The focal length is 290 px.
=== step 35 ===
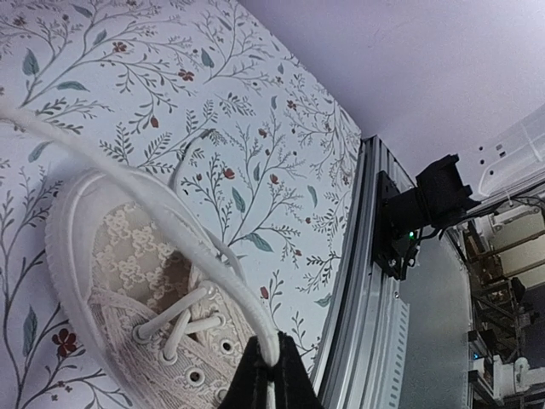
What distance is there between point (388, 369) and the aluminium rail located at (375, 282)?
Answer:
Approximately 4.5 in.
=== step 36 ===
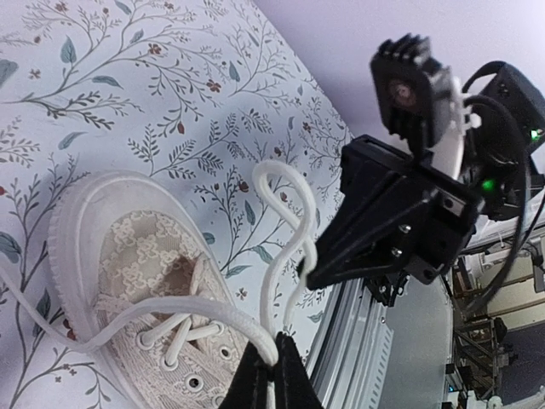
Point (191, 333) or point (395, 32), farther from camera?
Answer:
point (395, 32)
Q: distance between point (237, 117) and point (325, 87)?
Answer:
roughly 11.9 in
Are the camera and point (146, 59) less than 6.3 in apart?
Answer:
No.
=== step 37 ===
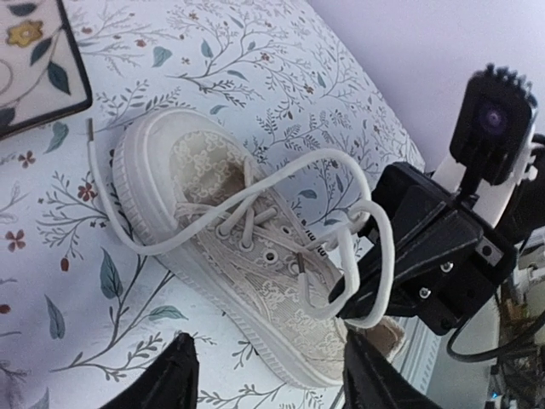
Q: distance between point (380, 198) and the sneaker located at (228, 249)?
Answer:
Around 3.7 in, point to point.
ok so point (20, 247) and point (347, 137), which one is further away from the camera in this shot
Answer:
Point (347, 137) is the farther one.
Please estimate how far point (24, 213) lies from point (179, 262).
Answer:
I'd say 4.2 in.
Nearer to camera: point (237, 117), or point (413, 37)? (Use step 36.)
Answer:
That's point (413, 37).
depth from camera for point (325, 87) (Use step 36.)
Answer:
It's 21.0 in away.
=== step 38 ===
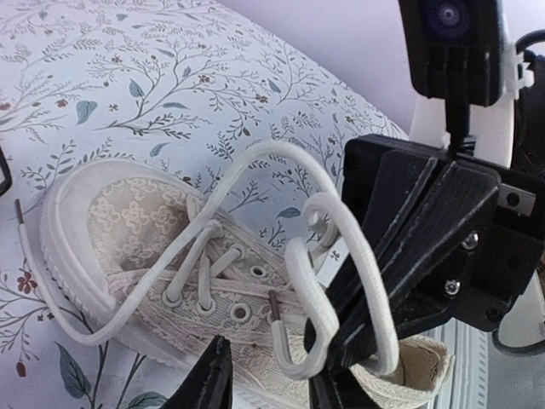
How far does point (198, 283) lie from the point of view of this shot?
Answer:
Looks like 5.0 in.
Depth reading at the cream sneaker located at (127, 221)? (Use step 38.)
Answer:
Maybe 5.1 in.
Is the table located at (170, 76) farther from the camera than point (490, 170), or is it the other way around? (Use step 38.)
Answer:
The table located at (170, 76) is further.
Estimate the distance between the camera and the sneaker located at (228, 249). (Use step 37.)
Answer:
About 6.4 in from the camera.
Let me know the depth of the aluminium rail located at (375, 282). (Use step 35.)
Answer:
Around 13.6 in.
